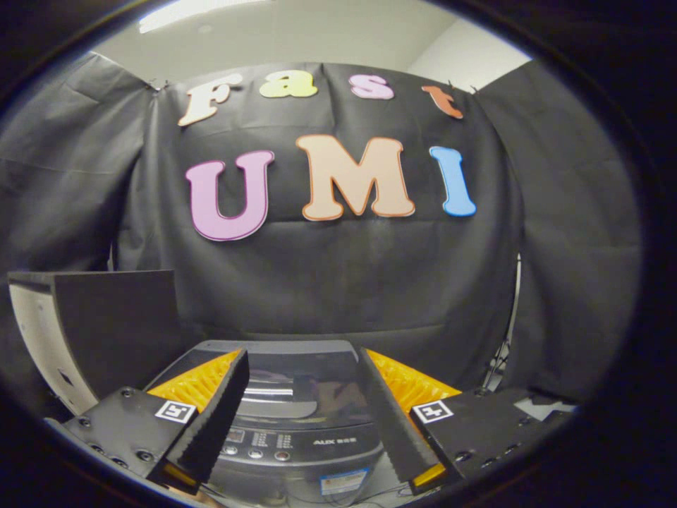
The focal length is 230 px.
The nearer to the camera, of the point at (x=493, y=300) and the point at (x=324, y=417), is the point at (x=324, y=417).
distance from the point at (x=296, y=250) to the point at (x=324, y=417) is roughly 48.1 centimeters
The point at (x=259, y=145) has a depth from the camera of 61.4 centimeters.
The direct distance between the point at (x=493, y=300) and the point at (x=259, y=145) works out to 101.5 centimeters.
